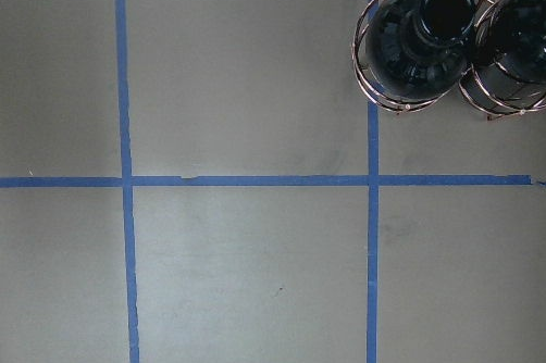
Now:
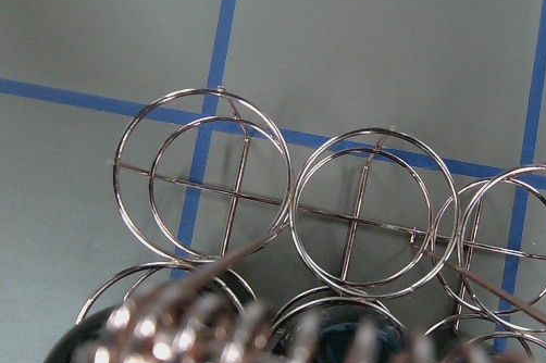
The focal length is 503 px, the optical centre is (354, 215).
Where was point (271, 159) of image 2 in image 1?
out of view
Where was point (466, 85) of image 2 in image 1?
out of view
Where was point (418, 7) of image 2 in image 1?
out of view
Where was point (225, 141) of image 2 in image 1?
out of view
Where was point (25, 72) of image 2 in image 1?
out of view
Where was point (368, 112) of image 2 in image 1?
out of view
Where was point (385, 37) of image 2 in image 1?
out of view
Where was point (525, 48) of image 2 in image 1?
out of view
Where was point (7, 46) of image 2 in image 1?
out of view
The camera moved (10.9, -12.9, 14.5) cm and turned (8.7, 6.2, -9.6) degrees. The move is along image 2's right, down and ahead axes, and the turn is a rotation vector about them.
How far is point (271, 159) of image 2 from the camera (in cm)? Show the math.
Match in image 1: out of view, so can't triangulate
Estimated depth: about 36.1 cm
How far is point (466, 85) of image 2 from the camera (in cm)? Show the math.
Match in image 1: out of view, so can't triangulate
Estimated depth: about 37.4 cm
